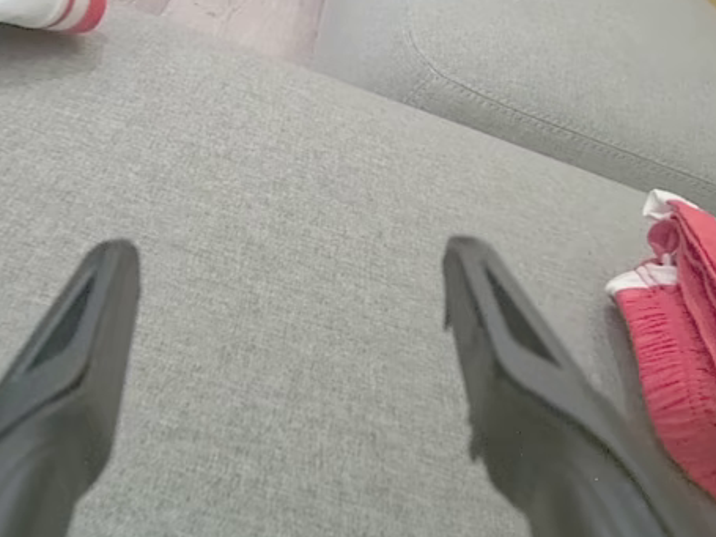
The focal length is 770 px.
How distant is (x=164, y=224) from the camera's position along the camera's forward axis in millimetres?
255

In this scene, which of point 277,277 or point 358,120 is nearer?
point 277,277

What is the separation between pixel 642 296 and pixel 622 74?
0.454 meters

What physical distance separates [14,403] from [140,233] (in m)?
0.176

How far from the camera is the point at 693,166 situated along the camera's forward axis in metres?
0.639

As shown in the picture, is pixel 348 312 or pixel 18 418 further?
pixel 348 312

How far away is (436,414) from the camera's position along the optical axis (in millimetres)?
238

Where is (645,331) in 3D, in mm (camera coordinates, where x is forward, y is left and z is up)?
(269, -96, -21)

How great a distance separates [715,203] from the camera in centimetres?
63.9

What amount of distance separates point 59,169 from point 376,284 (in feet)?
0.384

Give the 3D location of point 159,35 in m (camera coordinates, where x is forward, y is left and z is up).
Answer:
(0.378, 0.101, 0.119)

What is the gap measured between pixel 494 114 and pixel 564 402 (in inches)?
21.50

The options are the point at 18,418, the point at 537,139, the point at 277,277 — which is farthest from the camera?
the point at 537,139

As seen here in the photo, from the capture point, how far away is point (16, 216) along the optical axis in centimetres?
23.1

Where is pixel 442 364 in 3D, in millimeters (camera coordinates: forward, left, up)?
(255, -27, -31)

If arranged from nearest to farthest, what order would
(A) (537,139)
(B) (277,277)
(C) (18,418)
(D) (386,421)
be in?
(C) (18,418)
(D) (386,421)
(B) (277,277)
(A) (537,139)

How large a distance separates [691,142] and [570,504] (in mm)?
643

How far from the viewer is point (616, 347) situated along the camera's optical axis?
29.7cm

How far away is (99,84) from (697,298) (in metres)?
0.242

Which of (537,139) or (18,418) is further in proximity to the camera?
(537,139)

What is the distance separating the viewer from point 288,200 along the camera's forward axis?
11.51 inches

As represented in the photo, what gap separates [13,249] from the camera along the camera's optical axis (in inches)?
8.70

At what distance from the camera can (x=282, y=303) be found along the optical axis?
0.248m
